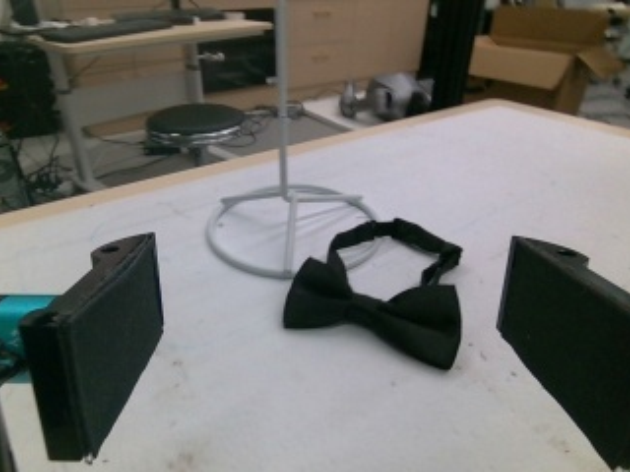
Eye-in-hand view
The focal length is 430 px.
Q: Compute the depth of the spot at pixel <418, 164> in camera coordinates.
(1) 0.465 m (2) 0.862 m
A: 1
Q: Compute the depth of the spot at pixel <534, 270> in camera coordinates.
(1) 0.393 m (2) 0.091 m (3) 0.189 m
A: 2
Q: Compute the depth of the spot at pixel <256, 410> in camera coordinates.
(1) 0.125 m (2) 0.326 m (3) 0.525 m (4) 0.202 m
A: 4
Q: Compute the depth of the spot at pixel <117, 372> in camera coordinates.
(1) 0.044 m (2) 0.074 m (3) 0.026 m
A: 2
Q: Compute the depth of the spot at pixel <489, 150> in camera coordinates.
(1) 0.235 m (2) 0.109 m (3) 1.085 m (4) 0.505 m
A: 4
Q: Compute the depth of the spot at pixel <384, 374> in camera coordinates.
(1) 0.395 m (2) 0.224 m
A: 2
